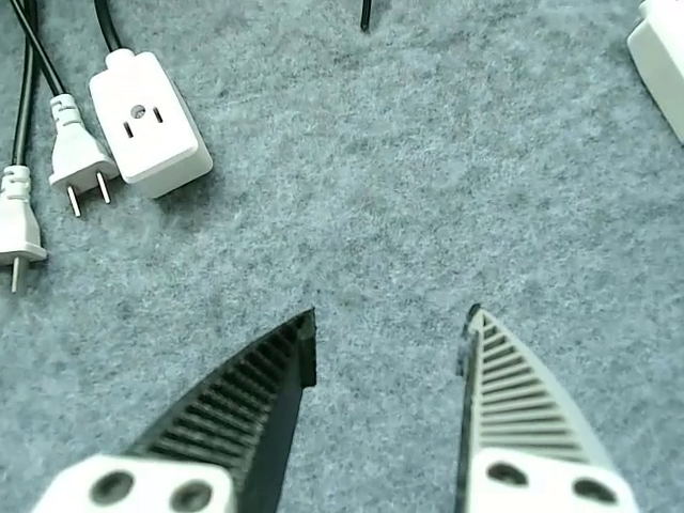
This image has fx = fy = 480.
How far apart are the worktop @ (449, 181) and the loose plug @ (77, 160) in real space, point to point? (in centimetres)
14.0 cm
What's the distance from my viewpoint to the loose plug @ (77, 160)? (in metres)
0.182 m
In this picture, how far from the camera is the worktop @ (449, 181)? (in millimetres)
183 mm
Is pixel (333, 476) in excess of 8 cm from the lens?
yes
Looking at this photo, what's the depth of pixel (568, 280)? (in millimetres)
174 mm
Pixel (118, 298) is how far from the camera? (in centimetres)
18.3 cm
